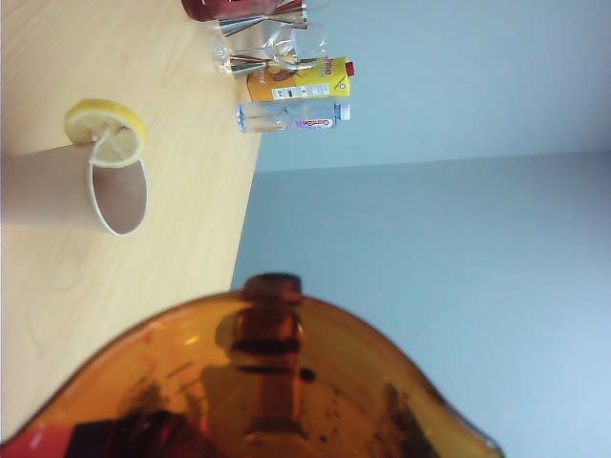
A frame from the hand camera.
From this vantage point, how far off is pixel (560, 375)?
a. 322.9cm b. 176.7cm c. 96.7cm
b.
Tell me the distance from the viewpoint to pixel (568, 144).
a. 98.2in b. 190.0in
a.
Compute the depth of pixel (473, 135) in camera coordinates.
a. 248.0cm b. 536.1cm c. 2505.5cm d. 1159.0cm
a.
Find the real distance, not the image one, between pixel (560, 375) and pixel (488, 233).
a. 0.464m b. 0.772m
b.
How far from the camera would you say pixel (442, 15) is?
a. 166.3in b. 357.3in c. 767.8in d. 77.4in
d.
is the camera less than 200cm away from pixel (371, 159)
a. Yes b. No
b.
